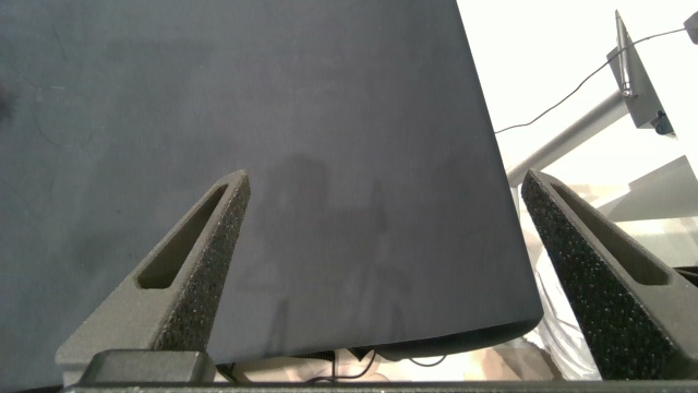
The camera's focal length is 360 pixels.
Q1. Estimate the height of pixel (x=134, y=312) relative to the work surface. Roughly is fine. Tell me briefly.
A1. It's 10 inches up.

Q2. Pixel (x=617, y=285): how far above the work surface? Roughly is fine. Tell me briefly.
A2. Its height is 11 inches.

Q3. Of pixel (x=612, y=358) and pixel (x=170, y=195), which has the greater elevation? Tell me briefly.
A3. Pixel (x=612, y=358) is higher.

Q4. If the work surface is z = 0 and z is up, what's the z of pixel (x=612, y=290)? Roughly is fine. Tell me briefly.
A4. Its height is 10 inches.

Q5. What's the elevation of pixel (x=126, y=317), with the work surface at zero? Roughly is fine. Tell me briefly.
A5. It's 10 inches up.

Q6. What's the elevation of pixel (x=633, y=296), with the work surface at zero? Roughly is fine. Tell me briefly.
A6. It's 11 inches up.

